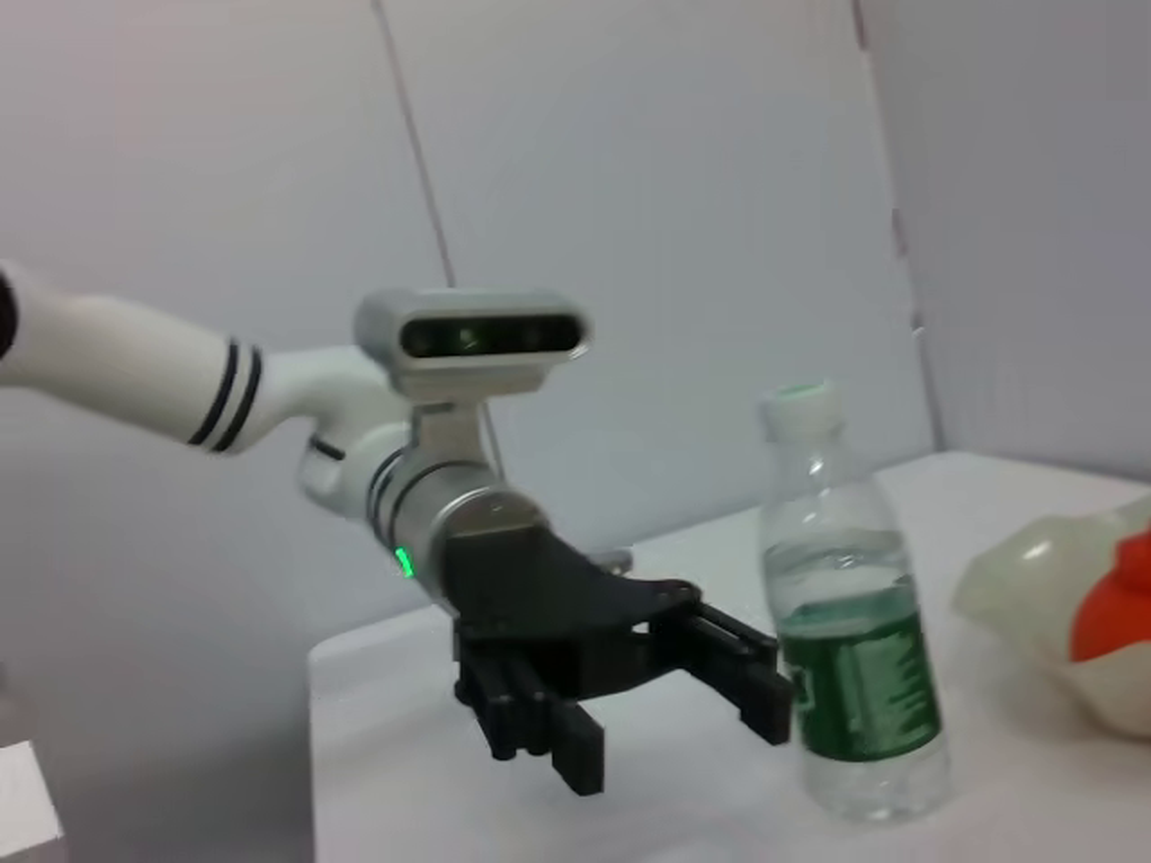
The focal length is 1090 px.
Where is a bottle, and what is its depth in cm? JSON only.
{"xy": [837, 574], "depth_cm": 42.6}
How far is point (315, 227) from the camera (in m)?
0.82
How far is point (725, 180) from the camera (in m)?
0.92
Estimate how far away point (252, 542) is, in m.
0.84
